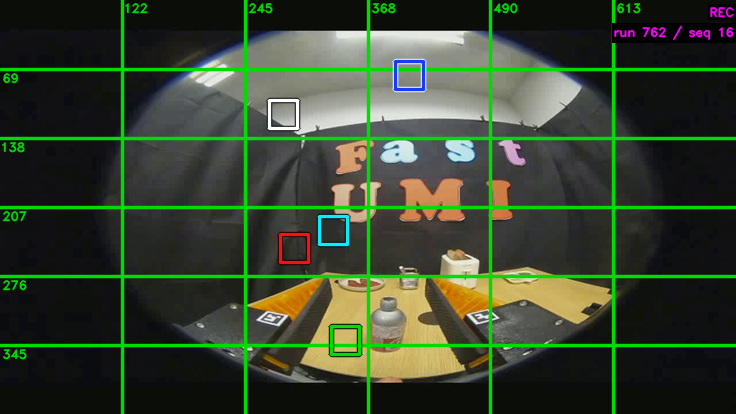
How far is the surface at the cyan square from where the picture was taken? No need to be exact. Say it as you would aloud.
forty-nine inches

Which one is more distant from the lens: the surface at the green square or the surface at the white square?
the surface at the white square

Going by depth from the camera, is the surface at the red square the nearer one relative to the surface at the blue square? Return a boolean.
true

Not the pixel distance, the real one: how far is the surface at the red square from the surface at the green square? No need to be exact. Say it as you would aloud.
thirty-eight inches

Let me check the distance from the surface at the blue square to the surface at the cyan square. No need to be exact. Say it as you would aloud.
seventy-five inches

